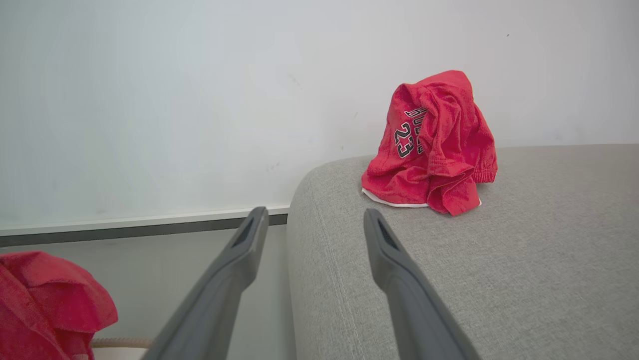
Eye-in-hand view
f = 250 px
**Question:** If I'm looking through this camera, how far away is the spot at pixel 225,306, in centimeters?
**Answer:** 6.9 centimeters.

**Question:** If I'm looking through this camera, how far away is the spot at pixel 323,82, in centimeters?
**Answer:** 57.3 centimeters.

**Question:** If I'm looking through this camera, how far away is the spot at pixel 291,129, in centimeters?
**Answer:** 62.5 centimeters.

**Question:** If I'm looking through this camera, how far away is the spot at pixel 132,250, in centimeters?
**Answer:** 68.7 centimeters.

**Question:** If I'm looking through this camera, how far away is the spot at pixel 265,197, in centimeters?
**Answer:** 72.6 centimeters.

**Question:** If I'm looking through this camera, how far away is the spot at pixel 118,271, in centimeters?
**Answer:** 62.8 centimeters.

